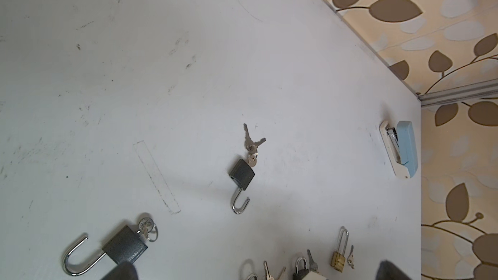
For the brass padlock at (338, 260) to end up at the small dark padlock at (242, 174), does it shift right or left? left
Which way in the image, up or down, should the robot move the brass padlock at (338, 260) to put it at the small dark padlock at (242, 174)? up
